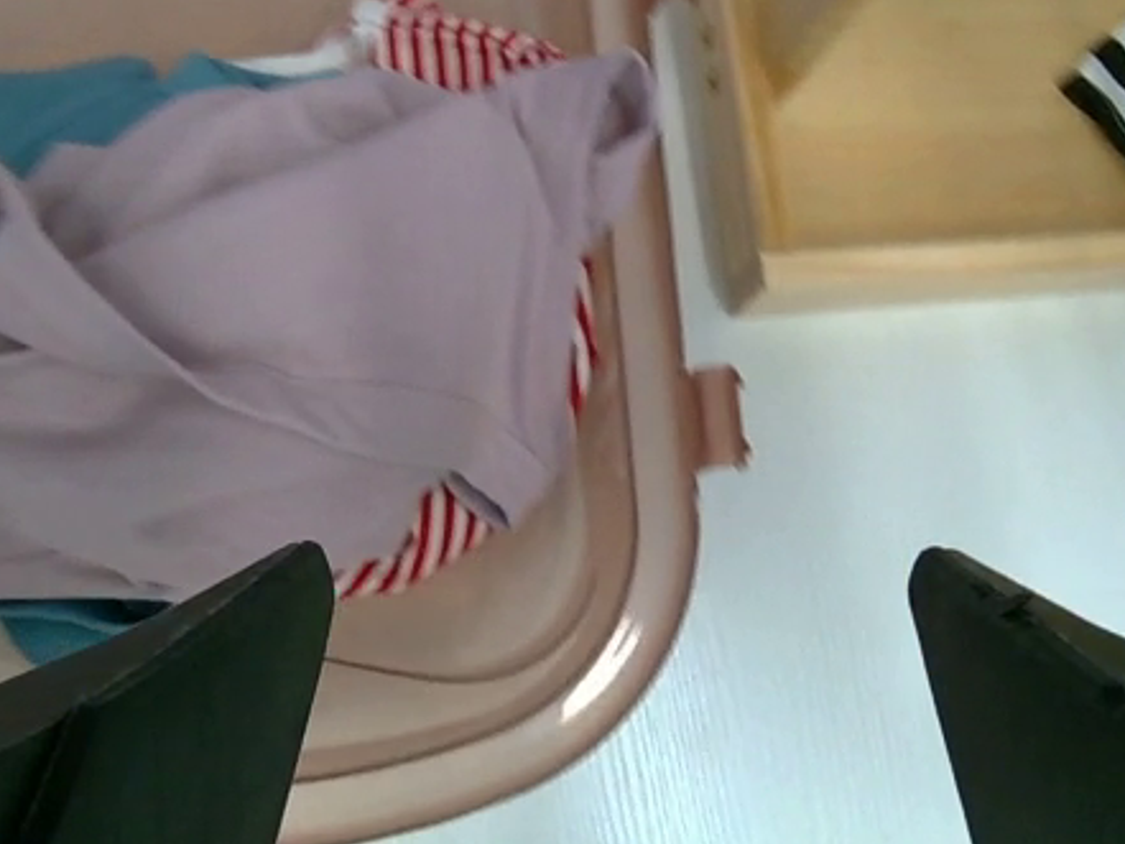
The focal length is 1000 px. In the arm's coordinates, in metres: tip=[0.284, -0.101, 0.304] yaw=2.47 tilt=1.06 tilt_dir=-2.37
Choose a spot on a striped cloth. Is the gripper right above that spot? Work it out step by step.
Striped cloth: at (429, 44)
Where the gripper would land: (491, 598)
Error right in the image ≈ -0.037 m
Error up in the image ≈ 0.215 m
Image right, in the arm's axes = (cos(yaw), sin(yaw)) = (cos(2.47), sin(2.47)) = (-0.783, 0.622)
Image up, in the arm's axes = (-sin(yaw), cos(yaw)) = (-0.622, -0.783)
Move = error right × image right + error up × image up = -0.037 × (-0.783, 0.622) + 0.215 × (-0.622, -0.783) = (-0.105, -0.191) m
New position = tip + move = (0.284, -0.101) + (-0.105, -0.191) = (0.179, -0.292) m
Distance to move = √((-0.105)² + (-0.191)²) = 0.218 m
Lined up (within 0.02 m)? 0.218 ≥ 0.02, so no
